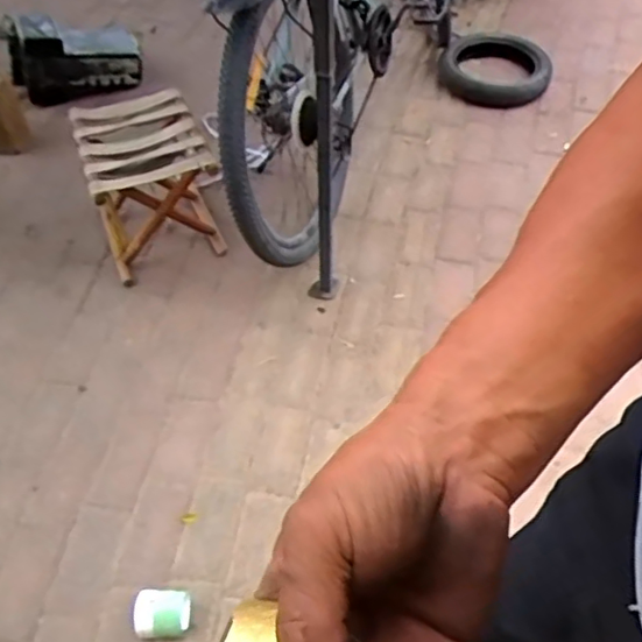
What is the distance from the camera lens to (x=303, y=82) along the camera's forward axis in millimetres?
1553

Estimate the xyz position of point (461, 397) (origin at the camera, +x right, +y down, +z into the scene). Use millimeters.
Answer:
(58, 32, 281)

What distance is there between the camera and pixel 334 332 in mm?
1531

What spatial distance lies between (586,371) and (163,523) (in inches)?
44.39

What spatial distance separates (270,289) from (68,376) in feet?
1.57

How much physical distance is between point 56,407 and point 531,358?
1302 mm

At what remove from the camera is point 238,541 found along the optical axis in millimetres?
1204

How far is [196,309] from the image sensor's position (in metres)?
1.54

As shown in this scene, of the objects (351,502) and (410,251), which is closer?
(351,502)

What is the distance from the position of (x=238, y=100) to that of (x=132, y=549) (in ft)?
2.70

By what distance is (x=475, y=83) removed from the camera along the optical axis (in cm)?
205.6

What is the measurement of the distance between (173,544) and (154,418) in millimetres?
263

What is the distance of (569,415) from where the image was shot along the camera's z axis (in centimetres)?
28.3

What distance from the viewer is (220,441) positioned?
136.8 cm

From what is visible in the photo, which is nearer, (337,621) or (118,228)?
(337,621)

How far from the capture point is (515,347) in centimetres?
29.0

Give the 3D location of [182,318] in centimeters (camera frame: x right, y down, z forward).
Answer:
(-30.6, -0.5, 151.8)

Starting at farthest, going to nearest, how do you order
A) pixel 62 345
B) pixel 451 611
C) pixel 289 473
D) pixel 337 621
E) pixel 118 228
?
pixel 118 228 > pixel 62 345 > pixel 289 473 > pixel 451 611 > pixel 337 621

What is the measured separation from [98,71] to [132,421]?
1.12 meters

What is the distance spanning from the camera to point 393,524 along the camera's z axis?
9.71 inches

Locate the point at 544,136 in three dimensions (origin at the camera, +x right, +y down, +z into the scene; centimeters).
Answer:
(62.8, -51.6, 193.4)

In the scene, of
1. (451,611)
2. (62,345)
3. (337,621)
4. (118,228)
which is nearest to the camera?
(337,621)

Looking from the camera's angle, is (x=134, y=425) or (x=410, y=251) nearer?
(x=134, y=425)
